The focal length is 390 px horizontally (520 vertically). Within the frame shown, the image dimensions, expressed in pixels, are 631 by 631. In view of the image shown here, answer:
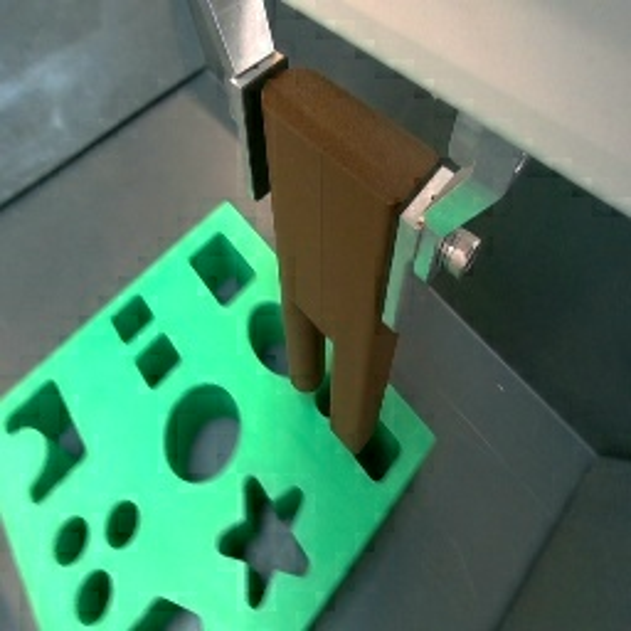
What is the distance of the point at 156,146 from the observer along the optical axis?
463mm

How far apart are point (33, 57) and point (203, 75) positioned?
0.628ft

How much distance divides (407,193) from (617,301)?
0.719ft

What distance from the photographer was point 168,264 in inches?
12.91

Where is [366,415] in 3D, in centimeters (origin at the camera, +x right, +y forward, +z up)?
(3.0, 19.8, -3.9)

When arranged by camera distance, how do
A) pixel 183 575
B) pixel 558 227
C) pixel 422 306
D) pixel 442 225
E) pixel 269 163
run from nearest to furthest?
pixel 442 225
pixel 269 163
pixel 183 575
pixel 558 227
pixel 422 306

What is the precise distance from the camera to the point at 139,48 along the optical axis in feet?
1.588

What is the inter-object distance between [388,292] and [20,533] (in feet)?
0.876

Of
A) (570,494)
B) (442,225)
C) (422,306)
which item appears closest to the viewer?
(442,225)

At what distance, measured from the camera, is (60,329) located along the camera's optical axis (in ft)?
1.199

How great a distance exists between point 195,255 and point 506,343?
0.896 feet

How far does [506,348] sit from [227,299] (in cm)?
25.3

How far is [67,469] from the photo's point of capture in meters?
0.289

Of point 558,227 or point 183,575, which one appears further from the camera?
point 558,227

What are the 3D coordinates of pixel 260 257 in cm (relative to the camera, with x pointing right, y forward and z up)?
(-4.1, 32.7, 3.7)

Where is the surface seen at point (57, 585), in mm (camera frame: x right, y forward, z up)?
(-153, 233, -124)

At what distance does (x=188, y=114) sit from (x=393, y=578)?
0.446 meters

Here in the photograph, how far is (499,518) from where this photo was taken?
28.4 centimetres

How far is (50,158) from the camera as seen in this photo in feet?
1.481

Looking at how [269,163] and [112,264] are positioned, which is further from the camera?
[112,264]

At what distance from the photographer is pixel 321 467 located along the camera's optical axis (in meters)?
0.255

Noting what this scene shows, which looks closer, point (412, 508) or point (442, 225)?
point (442, 225)

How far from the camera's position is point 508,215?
0.279 metres
